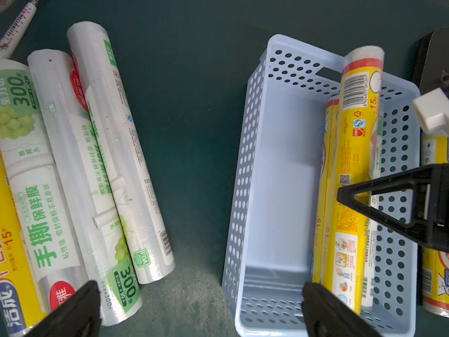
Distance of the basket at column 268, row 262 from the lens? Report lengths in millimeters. about 322 millimeters
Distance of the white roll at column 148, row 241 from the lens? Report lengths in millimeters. about 242 millimeters
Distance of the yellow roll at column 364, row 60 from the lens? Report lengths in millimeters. about 243 millimeters
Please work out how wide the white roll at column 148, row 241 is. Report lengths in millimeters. about 45 millimeters
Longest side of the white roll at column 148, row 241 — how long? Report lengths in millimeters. about 297 millimeters
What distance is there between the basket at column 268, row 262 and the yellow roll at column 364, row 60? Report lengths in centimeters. about 27.6 centimeters
